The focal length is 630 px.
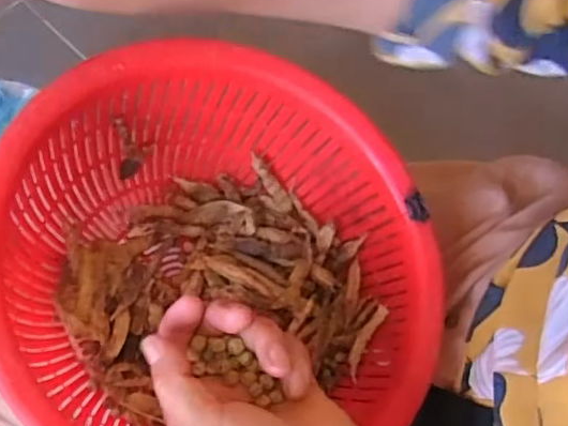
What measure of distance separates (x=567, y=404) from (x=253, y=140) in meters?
0.254

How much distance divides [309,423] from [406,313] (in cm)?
12.4

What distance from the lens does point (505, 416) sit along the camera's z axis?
30.1 centimetres

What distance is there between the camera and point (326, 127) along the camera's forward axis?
40.4 centimetres

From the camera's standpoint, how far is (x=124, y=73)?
348 mm

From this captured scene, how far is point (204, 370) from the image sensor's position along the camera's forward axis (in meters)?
0.316

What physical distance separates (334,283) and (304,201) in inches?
2.40

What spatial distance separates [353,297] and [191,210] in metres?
0.122

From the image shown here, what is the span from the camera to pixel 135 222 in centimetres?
41.8

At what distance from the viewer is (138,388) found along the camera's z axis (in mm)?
360

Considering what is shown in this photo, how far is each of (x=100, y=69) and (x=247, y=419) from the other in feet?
0.647

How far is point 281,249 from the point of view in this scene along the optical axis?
415 millimetres

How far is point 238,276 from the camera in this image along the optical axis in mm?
405

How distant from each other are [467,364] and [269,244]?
14.4 centimetres

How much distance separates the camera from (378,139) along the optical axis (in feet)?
1.300

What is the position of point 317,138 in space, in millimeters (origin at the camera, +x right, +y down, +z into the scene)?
(19, -45, 413)

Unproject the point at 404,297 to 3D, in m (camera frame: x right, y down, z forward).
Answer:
(0.072, 0.053, 0.391)

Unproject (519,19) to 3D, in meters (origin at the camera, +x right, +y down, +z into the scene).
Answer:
(0.115, -0.094, 0.350)
